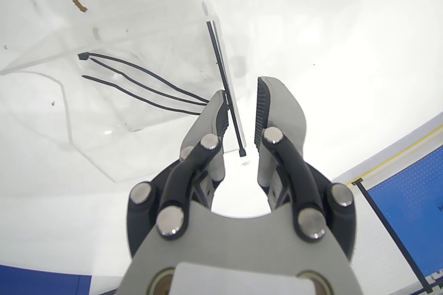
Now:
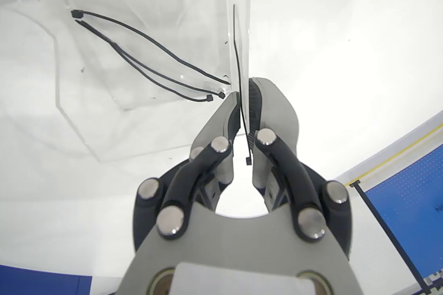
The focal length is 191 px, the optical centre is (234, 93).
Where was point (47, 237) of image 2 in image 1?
[45, 242]
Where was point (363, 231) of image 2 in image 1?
[364, 229]
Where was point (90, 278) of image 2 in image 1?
[89, 277]
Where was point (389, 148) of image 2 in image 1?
[392, 147]
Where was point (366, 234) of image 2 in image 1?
[368, 232]
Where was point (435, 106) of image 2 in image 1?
[421, 119]
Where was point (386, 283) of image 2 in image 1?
[388, 280]
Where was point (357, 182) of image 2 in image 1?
[359, 180]
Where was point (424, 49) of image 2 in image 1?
[403, 67]
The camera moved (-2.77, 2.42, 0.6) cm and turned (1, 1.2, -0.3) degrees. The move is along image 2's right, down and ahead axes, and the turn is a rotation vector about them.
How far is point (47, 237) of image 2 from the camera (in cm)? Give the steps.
In image 1: (45, 242)
Lens distortion: too large to triangulate
Depth ≈ 22.4 cm
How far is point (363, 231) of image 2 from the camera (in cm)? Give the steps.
In image 1: (364, 229)
Lens distortion: too large to triangulate
Depth ≈ 214.8 cm
